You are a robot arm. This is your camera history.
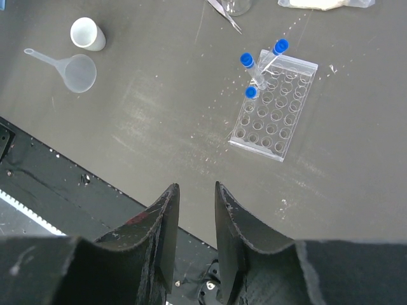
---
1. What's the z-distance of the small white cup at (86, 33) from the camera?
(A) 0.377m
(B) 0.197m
(A) 0.377m
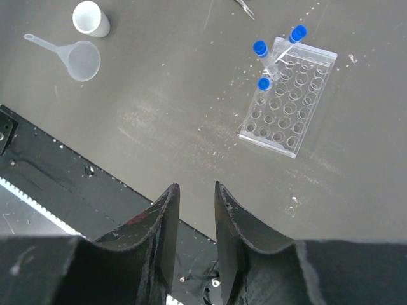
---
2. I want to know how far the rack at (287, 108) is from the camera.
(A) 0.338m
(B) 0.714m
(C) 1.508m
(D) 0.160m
(A) 0.338m
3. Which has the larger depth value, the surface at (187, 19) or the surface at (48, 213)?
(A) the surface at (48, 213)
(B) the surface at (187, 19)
(A) the surface at (48, 213)
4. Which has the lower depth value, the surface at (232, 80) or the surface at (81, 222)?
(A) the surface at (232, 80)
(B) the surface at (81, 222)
(A) the surface at (232, 80)
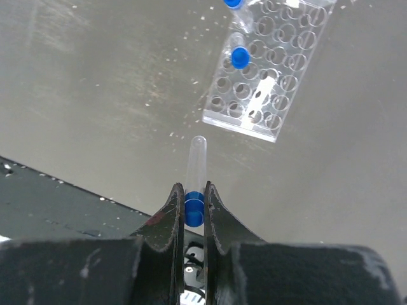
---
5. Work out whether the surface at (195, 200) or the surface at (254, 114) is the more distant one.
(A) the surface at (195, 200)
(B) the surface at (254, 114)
(B) the surface at (254, 114)
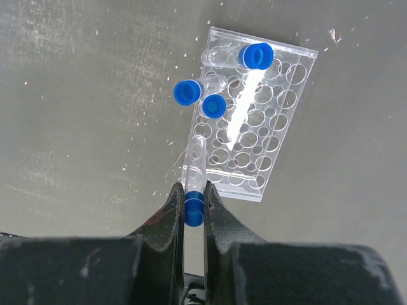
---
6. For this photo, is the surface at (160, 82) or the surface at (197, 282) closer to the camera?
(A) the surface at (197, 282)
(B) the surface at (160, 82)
(A) the surface at (197, 282)
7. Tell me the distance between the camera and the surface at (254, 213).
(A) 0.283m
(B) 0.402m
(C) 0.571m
(A) 0.283m
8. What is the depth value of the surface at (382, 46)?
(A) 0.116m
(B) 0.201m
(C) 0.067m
(B) 0.201m
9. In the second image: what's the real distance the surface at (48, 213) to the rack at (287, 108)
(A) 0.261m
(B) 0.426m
(B) 0.426m
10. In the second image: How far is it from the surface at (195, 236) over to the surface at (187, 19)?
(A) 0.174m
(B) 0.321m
(B) 0.321m
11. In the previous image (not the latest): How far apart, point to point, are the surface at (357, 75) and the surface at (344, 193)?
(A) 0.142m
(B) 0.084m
(A) 0.142m
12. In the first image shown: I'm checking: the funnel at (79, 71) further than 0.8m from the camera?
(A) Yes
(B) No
(B) No
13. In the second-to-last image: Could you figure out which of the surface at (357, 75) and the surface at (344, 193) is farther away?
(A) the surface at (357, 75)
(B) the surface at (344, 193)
(B) the surface at (344, 193)
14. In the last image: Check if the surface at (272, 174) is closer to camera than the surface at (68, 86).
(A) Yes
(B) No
(B) No
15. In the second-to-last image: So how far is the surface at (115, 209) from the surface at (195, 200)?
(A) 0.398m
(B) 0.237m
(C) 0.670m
(B) 0.237m
